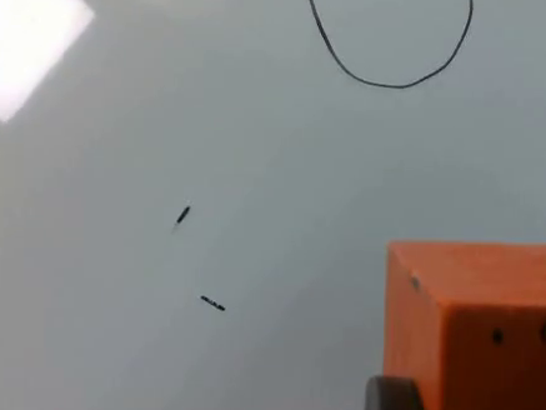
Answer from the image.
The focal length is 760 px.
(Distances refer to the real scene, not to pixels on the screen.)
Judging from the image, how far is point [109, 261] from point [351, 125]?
About 13.5 cm.

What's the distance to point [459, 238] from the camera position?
35.0 cm or so.

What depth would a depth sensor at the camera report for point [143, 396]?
About 33.4 cm from the camera.

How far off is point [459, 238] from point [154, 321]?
I'd say 14.5 cm.

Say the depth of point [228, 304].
Somewhere near 34.7 cm.

